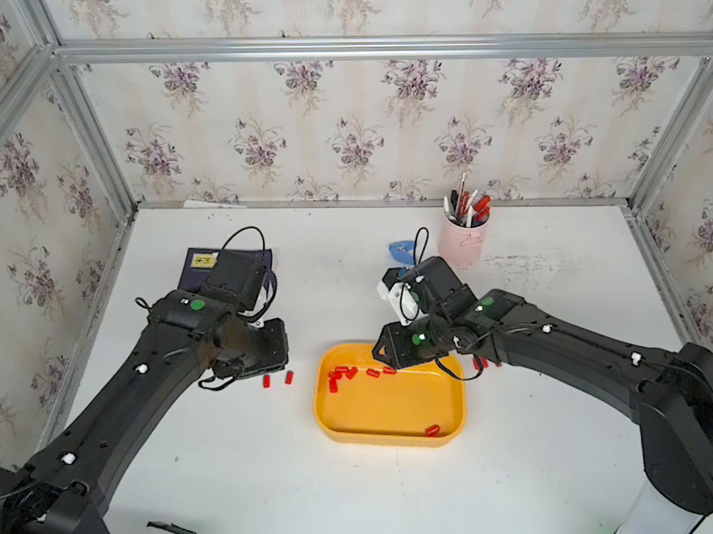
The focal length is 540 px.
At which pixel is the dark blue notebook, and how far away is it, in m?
(198, 261), 1.096 m
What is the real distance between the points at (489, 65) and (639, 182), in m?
0.480
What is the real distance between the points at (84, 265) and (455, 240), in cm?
75.7
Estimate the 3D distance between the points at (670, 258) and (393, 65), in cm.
73.6
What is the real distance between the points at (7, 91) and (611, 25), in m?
1.026
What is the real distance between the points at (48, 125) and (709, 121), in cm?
125.7
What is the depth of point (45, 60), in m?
0.908
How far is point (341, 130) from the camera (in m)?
1.136
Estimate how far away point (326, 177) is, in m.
1.210
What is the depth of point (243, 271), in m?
0.651
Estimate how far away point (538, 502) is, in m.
0.842
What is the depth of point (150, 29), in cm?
95.3
